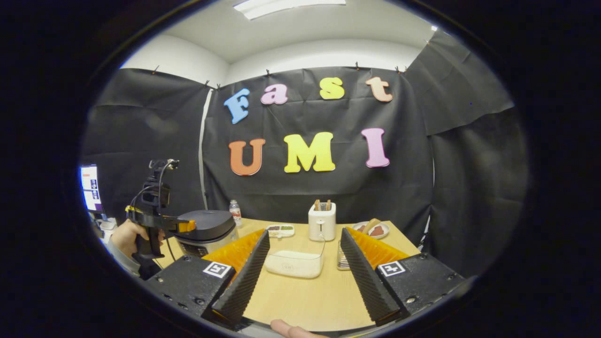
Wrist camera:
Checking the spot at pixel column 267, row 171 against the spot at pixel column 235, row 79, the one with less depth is the spot at pixel column 267, row 171.
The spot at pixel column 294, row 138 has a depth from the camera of 42 inches.
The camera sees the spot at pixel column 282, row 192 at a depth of 41 inches.
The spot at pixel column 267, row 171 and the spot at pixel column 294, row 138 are 13 inches apart.
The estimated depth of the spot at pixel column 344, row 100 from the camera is 40 inches.
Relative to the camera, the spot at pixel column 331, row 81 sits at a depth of 41 inches.
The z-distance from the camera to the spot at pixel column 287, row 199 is 41 inches.
